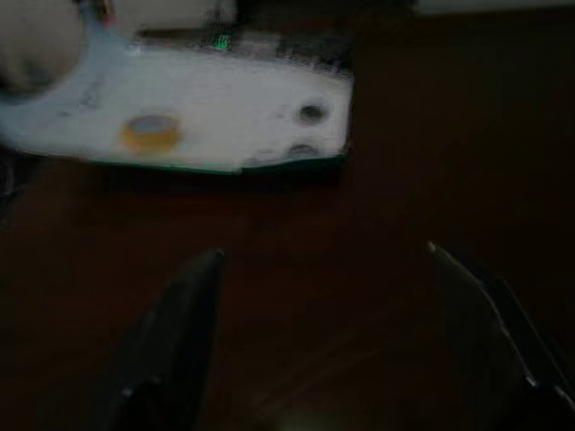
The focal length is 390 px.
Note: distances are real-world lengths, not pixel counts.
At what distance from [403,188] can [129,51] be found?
1.015ft

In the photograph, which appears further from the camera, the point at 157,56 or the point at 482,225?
the point at 157,56

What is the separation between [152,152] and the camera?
0.325m

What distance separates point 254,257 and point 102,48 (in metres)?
0.284

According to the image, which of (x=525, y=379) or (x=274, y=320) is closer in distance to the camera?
(x=525, y=379)

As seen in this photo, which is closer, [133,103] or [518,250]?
[518,250]

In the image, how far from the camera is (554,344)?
0.072m

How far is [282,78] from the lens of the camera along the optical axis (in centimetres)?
39.3

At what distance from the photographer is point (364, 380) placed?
19.1 centimetres

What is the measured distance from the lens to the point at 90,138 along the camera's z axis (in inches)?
12.78

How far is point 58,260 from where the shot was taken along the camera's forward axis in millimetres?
264

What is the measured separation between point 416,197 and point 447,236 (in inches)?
1.63

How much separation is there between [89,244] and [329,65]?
27.0 cm

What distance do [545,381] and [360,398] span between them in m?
0.133

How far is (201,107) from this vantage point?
373 mm

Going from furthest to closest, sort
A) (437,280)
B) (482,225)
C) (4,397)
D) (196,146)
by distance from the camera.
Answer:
1. (196,146)
2. (482,225)
3. (4,397)
4. (437,280)

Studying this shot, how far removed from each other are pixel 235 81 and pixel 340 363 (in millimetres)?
296

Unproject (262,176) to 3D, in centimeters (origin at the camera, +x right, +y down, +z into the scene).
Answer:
(-1.9, -3.1, 31.4)

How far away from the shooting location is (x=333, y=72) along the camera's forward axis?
375 millimetres

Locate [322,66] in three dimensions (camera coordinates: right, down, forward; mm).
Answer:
(35, -147, 388)

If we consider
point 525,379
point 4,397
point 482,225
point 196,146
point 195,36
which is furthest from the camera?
point 195,36

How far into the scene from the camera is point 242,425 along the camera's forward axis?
18.1cm

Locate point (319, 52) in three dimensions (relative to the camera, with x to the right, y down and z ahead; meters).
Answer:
(0.032, -0.162, 0.393)
